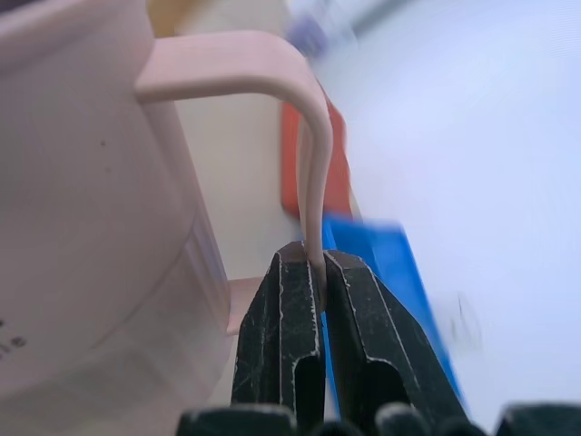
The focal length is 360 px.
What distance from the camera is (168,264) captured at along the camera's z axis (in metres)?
0.080

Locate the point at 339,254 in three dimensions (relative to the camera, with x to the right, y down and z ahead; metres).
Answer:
(0.013, 0.009, 0.085)

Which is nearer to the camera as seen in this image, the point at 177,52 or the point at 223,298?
the point at 177,52

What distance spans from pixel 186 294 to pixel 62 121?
45 mm

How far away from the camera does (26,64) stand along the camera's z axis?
0.197 ft

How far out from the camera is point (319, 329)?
0.062m

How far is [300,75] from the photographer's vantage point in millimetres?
61

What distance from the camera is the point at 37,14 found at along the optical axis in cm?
5.6

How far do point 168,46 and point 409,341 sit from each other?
6.9cm

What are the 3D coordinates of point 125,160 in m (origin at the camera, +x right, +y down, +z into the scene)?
(-0.030, -0.011, 0.068)

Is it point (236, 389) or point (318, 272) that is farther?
point (318, 272)

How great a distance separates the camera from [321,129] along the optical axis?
0.063 metres

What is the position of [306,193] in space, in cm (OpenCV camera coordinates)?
(0.4, -0.5, 7.3)

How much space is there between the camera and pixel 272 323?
6.4 cm

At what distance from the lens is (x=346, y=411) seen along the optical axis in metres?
0.066

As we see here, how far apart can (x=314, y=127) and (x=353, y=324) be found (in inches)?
1.41

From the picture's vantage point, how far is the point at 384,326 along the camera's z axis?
63 millimetres

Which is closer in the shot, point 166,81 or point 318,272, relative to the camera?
point 166,81

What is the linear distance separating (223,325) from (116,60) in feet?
0.254
